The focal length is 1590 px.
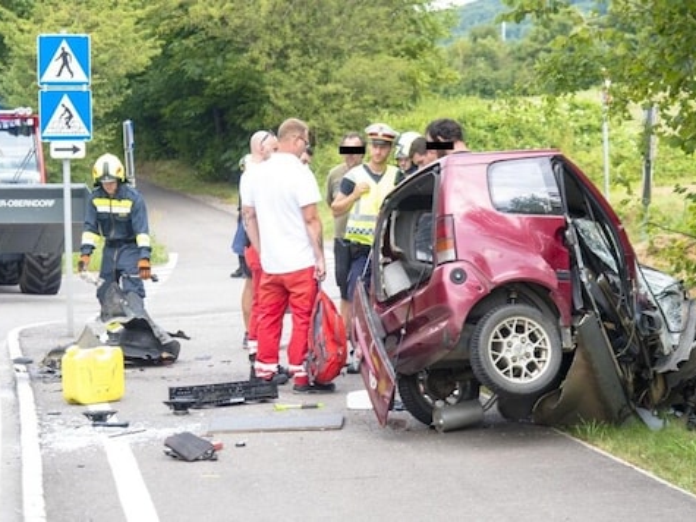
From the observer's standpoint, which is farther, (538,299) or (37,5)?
(37,5)

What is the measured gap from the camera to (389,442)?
948cm

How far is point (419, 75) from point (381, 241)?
156ft

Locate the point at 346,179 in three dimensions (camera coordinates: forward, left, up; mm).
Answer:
(12102, 11, 620)

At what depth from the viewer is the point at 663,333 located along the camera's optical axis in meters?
9.88

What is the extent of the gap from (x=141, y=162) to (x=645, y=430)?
55723 mm

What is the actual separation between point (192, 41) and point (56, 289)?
3202 centimetres

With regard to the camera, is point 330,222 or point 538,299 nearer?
point 538,299

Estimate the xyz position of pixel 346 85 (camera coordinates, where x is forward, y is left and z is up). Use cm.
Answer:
(5041, 5, 556)

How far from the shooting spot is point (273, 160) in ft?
37.9

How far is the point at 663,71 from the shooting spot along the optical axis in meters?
12.2

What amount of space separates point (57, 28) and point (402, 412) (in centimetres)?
3769

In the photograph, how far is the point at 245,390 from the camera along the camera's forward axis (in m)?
11.2

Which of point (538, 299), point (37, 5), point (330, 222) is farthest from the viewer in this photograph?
point (37, 5)

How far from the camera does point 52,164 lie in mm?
45777

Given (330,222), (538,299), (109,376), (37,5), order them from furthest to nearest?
1. (37,5)
2. (330,222)
3. (109,376)
4. (538,299)

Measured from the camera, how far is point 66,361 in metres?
11.3

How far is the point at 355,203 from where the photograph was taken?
12.1 m

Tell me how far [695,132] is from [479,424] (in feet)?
11.6

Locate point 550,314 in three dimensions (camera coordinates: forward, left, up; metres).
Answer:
(9.42, -1.20, -0.32)

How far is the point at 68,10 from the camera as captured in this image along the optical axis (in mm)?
46621

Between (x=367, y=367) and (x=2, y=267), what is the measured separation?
15035 mm

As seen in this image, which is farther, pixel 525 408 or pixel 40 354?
pixel 40 354
